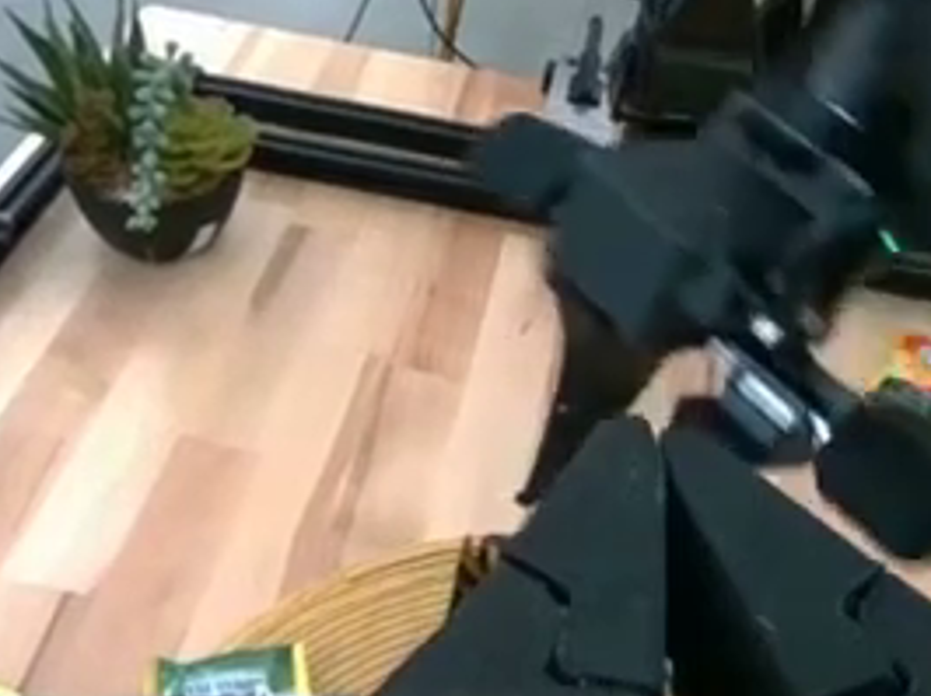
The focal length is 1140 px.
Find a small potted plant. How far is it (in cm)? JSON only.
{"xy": [155, 145], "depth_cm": 61.5}
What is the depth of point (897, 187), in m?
0.298
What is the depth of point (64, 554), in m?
0.504
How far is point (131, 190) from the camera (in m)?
0.612
